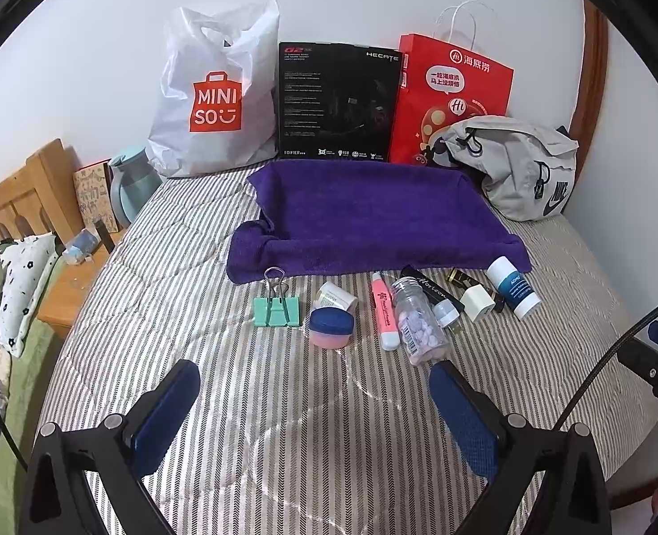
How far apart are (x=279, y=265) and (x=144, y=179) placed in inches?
15.84

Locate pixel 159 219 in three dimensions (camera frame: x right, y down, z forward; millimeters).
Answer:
(-257, -78, 358)

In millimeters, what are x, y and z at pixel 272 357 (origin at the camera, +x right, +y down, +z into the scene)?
(-48, 77, 223)

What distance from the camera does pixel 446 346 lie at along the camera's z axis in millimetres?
213

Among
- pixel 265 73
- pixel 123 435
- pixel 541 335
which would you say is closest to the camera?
pixel 123 435

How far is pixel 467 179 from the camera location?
16.97 inches

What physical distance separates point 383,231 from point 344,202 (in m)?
0.080

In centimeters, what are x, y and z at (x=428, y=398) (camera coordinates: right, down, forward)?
(8.5, 10.9, 20.1)

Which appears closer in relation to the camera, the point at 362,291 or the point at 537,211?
the point at 362,291

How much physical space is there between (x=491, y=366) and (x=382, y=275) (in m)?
0.154

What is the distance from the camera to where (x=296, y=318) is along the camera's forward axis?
0.799 feet

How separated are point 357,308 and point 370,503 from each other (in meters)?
0.179

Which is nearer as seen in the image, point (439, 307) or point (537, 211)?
point (439, 307)

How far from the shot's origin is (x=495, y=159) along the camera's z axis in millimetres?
376

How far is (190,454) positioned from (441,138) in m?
0.576

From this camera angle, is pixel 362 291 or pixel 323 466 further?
pixel 362 291

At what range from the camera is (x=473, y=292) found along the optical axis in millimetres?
257

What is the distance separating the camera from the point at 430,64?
347 millimetres

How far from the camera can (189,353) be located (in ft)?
0.713

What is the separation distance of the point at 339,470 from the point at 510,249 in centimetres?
31.8

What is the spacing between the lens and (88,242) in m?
0.526

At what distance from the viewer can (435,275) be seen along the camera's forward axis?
1.006 feet

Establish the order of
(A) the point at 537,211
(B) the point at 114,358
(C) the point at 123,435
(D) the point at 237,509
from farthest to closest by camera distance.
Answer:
(A) the point at 537,211 > (B) the point at 114,358 > (D) the point at 237,509 > (C) the point at 123,435
